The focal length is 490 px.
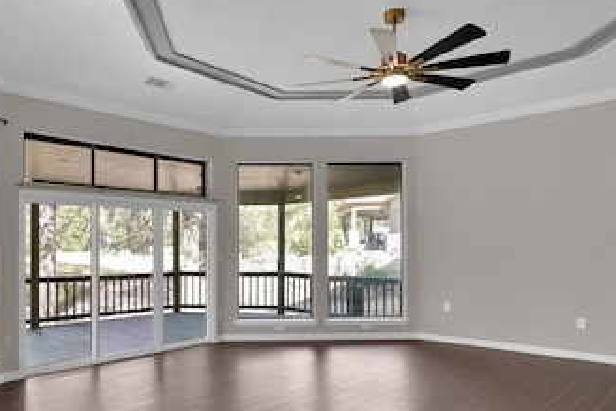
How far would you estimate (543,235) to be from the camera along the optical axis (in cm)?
638

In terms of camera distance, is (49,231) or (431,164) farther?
(431,164)

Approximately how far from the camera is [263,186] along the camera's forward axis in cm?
716

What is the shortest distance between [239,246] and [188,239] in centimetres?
76

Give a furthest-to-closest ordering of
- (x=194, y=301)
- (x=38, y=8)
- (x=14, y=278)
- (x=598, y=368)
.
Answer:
(x=194, y=301) → (x=598, y=368) → (x=14, y=278) → (x=38, y=8)

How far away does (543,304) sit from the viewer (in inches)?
249

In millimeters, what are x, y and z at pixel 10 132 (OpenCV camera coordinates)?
(-3077, -748, 4762)

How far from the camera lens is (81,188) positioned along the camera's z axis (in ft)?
17.2

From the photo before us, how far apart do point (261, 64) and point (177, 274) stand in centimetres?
304

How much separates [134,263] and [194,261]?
982mm

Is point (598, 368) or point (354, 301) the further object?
point (354, 301)

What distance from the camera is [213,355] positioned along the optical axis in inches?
229

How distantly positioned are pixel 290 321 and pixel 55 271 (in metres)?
3.21

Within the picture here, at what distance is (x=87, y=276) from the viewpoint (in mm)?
5337

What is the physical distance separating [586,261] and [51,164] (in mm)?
6168

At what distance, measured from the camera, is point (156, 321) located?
235 inches

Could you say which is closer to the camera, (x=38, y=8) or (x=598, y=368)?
(x=38, y=8)

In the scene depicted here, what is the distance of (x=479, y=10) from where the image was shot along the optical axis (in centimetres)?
413

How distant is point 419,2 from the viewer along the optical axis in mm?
3922

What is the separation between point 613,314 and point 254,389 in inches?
163

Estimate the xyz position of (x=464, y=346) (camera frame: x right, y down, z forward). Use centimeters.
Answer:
(200, 188, 668)

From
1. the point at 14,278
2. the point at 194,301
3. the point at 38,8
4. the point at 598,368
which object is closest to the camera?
the point at 38,8

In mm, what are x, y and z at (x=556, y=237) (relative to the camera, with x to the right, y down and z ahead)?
(2886, 416, 6293)
